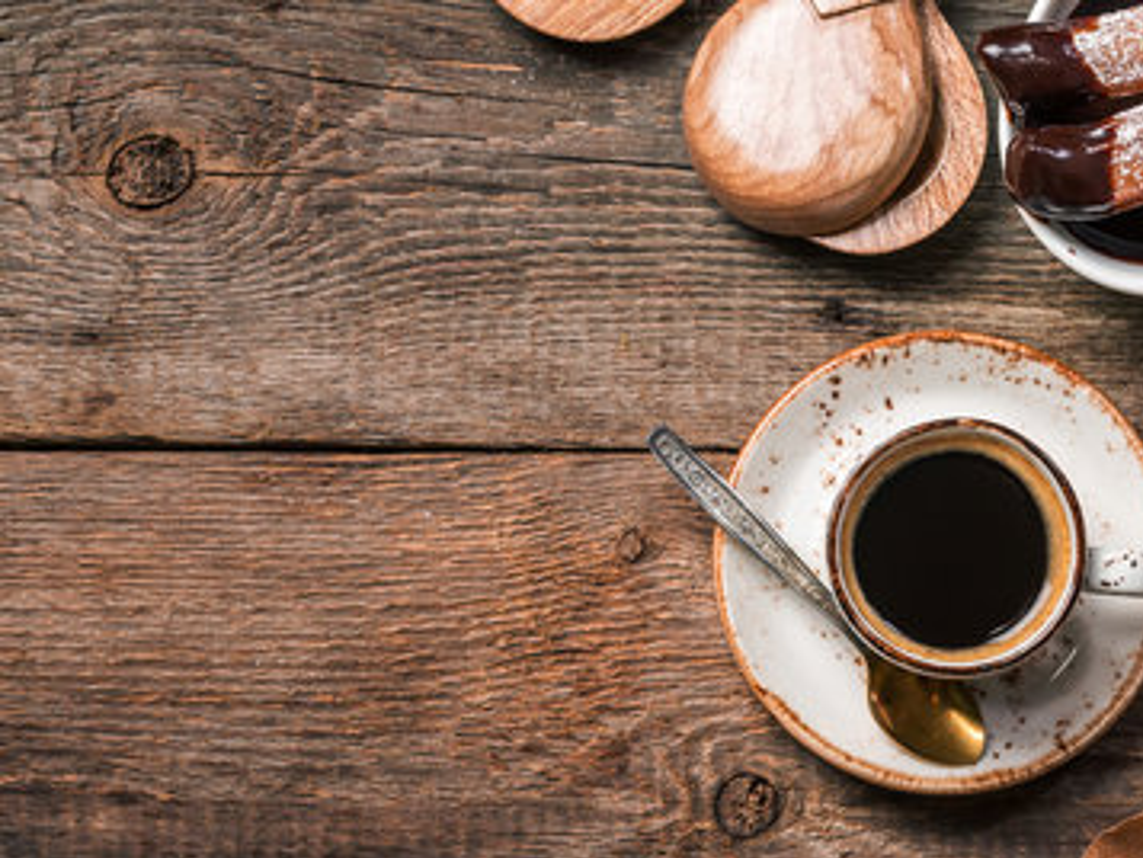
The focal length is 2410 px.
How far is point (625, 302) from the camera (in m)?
0.807
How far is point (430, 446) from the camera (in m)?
0.806
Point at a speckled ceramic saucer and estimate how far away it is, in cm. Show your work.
Location: (802, 517)
Opposite edges: (878, 340), (1013, 782)
Span in the image = sqrt((1013 - 878)**2 + (782 - 340)**2) = 462 px
Physical span ~ 14.9 cm
Distance = focal length * physical span / span in the image = 2410 * 14.9 / 462 = 77.7 cm
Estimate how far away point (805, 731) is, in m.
0.772
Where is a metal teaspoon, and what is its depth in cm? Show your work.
Location: (888, 683)
Opposite edges: (654, 430), (974, 763)
Span in the image = sqrt((974 - 654)**2 + (763 - 430)**2) = 462 px
Physical span ~ 14.8 cm
Distance = focal length * physical span / span in the image = 2410 * 14.8 / 462 = 77.2 cm
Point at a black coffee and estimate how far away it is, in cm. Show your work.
Location: (952, 549)
Opposite edges: (891, 475), (1010, 625)
Span in the image = sqrt((1010 - 891)**2 + (625 - 475)**2) = 191 px
Physical span ~ 6.0 cm
Distance = focal length * physical span / span in the image = 2410 * 6.0 / 191 = 75.7 cm
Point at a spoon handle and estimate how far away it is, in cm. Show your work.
Location: (737, 517)
Opposite edges: (651, 433), (837, 616)
Span in the image = sqrt((837 - 651)**2 + (616 - 433)**2) = 261 px
Physical span ~ 8.3 cm
Distance = focal length * physical span / span in the image = 2410 * 8.3 / 261 = 76.6 cm
